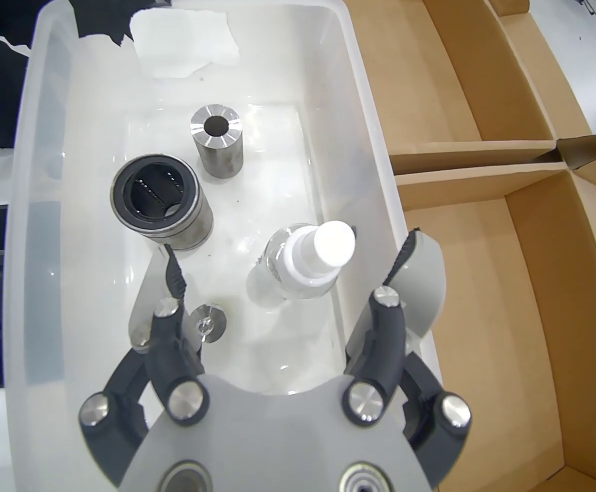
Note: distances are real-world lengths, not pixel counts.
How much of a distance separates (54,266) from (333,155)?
19.5 cm

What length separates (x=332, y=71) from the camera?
0.552ft

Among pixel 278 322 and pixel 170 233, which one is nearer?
pixel 170 233

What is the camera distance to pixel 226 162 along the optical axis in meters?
0.19

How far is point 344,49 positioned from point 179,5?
11.1 cm

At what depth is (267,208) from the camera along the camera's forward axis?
0.22 meters

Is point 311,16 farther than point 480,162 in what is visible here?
No

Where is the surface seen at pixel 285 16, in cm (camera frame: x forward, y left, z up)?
(15.4, 0.8, 16.3)

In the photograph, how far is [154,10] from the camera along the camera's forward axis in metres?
0.13

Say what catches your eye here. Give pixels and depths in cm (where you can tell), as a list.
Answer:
- linear bearing (161,201): 18.2 cm
- small metal disc (209,323): 15.5 cm
- clear bin (371,130)

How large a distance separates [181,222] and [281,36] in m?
0.16

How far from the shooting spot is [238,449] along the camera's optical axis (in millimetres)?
50

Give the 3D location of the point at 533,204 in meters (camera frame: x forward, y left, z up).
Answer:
(0.240, -0.246, 0.043)

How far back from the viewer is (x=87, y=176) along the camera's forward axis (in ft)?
0.54

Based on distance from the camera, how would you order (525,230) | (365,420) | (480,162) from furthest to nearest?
(525,230)
(480,162)
(365,420)

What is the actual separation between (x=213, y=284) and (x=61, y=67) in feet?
0.59

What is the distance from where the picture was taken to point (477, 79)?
0.26m

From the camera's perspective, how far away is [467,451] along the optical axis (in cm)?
21.2
